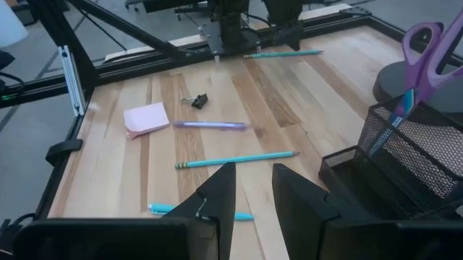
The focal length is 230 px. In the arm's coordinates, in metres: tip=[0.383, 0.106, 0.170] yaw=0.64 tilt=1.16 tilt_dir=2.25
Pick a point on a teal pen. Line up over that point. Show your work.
Teal pen: at (160, 209)
Where the gripper would land: below the picture
Gap right in the picture ≈ -0.125 m
Gap up in the picture ≈ 0.083 m
Picture right, in the arm's axes = (cos(yaw), sin(yaw)) = (cos(0.64), sin(0.64)) = (0.802, 0.597)
Picture up, in the arm's axes = (-sin(yaw), cos(yaw)) = (-0.597, 0.802)
Move = gap right · picture right + gap up · picture up = -0.125 · (0.802, 0.597) + 0.083 · (-0.597, 0.802) = (-0.150, -0.008) m
New position = tip + move = (0.383, 0.106) + (-0.150, -0.008) = (0.233, 0.098) m
Length of the move = √((-0.150)² + (-0.008)²) = 0.150 m
Lined up already (within 0.02 m)? 0.150 ≥ 0.02, so no
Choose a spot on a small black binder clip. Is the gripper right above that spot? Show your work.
Small black binder clip: at (200, 100)
Where the gripper would land: below the picture
Gap right in the picture ≈ -0.091 m
Gap up in the picture ≈ 0.300 m
Picture right, in the arm's axes = (cos(yaw), sin(yaw)) = (cos(0.64), sin(0.64)) = (0.802, 0.597)
Picture up, in the arm's axes = (-sin(yaw), cos(yaw)) = (-0.597, 0.802)
Move = gap right · picture right + gap up · picture up = -0.091 · (0.802, 0.597) + 0.300 · (-0.597, 0.802) = (-0.252, 0.186) m
New position = tip + move = (0.383, 0.106) + (-0.252, 0.186) = (0.131, 0.292) m
Length of the move = √((-0.252)² + 0.186²) = 0.313 m
Lined up (within 0.02 m)? 0.313 ≥ 0.02, so no
